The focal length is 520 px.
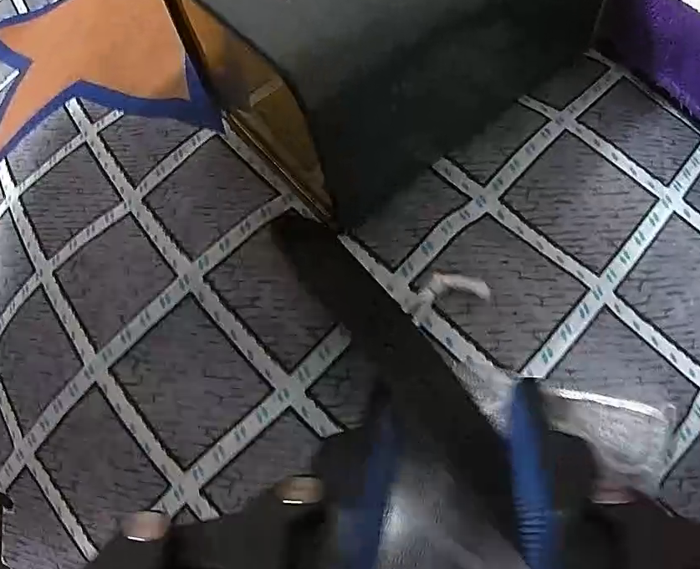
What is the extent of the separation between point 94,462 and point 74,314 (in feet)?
0.148

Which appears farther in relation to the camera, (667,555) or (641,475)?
(641,475)

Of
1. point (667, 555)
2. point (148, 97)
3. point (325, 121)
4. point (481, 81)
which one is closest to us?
point (667, 555)

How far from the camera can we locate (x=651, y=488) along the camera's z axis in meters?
0.105

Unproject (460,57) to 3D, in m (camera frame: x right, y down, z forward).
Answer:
(0.025, -0.054, 0.112)

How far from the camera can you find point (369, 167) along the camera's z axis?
123 millimetres

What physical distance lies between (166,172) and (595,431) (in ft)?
0.493

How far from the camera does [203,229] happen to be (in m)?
0.151

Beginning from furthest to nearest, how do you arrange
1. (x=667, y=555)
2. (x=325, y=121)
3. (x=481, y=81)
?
(x=481, y=81)
(x=325, y=121)
(x=667, y=555)

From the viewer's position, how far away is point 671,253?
127 millimetres

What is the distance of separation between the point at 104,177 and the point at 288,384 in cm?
10.1

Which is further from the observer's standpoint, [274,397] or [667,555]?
[274,397]

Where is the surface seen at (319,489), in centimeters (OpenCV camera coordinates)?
(-0.6, 3.5, 8.3)

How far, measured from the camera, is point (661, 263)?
0.127 m

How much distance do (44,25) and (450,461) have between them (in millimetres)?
277

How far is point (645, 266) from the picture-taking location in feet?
0.419

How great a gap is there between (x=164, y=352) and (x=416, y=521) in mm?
80

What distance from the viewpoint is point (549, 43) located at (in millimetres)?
133

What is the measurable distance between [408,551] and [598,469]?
2.10 inches

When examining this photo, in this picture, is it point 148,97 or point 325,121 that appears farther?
point 148,97

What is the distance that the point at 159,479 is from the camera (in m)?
0.125

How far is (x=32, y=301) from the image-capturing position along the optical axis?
0.150m

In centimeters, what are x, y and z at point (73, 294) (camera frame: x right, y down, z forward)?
(-9.0, 0.4, 14.8)
